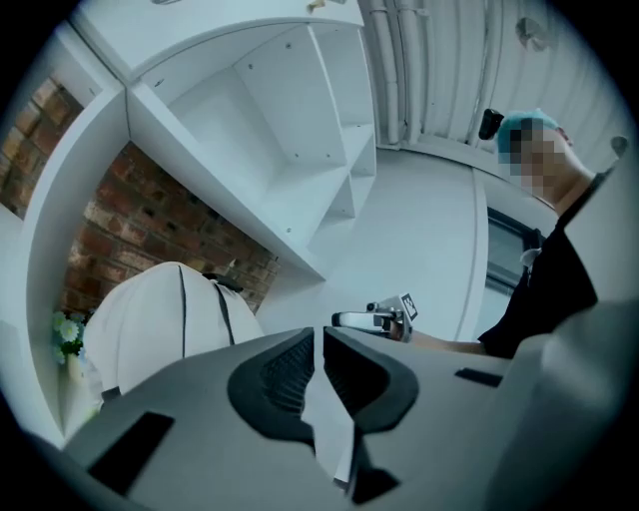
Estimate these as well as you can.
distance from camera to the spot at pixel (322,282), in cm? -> about 62.6 centimeters
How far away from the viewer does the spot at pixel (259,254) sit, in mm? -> about 649 millimeters
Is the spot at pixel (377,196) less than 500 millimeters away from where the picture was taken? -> no
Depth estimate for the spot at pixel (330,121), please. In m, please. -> about 0.309 meters
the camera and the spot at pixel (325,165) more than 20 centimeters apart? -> yes
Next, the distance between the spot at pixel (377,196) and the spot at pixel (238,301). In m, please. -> about 1.174 meters
